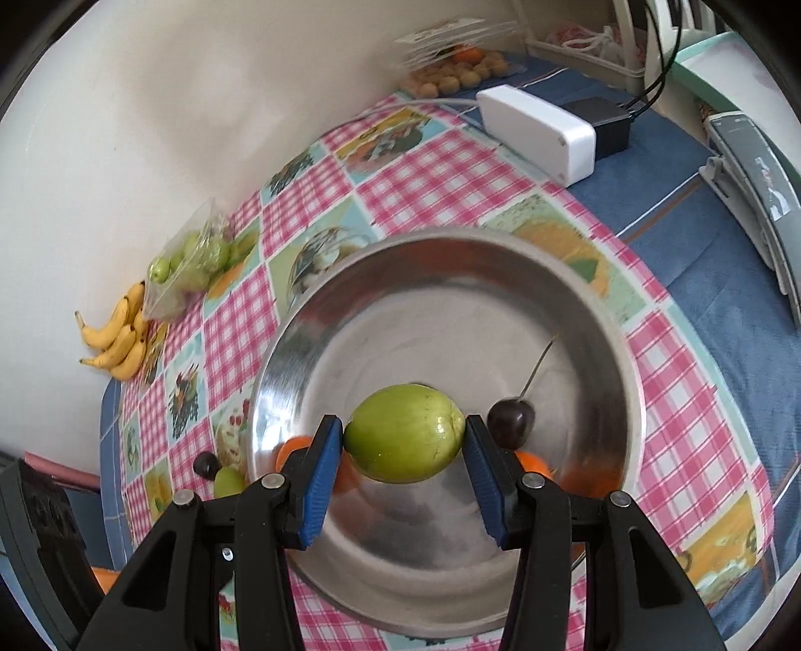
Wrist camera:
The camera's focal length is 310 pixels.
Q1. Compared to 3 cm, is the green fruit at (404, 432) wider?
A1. Yep.

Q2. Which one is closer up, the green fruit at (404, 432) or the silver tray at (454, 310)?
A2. the green fruit

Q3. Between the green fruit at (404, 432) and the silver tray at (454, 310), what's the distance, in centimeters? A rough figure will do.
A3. Just about 11 cm.

